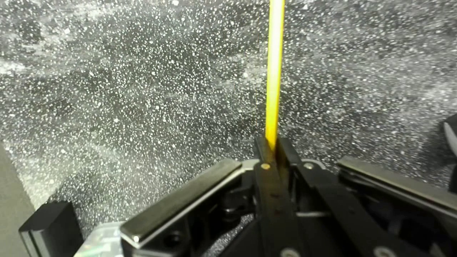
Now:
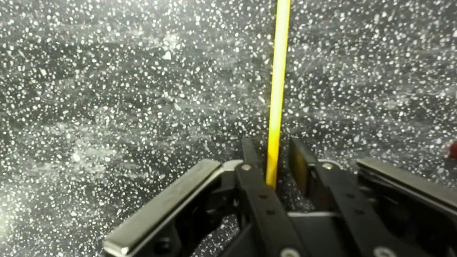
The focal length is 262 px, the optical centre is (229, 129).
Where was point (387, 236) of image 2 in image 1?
on the gripper
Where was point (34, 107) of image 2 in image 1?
[225, 47]
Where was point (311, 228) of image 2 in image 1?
on the gripper
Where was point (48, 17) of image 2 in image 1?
out of view
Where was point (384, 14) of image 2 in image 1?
out of view
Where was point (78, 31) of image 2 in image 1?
out of view
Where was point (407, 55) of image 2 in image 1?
out of view
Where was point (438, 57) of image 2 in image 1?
out of view
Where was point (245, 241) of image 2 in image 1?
on the gripper
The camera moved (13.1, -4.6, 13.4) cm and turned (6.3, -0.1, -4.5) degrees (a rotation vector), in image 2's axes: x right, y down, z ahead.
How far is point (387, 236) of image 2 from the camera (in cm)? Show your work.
In image 1: it moves with the camera, so can't triangulate
Depth by eye ≈ 7.5 cm
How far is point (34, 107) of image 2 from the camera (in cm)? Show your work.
In image 1: (225, 47)
Lens distortion: small
With the camera's turn undone = (225, 47) rotated by (-6.3, 0.1, 4.5) degrees = (231, 78)
Shift in x = 231 − 34 = 197 px
Pixels from centre = 231 − 229 = 2 px
Depth = (focal length × move right − pixels from centre × move ahead) / shift = (262 × 13.1 − 2 × 13.4) / 197 = (3432.2 − 26.8) / 197 = 3405.4 / 197 = 17.3 cm
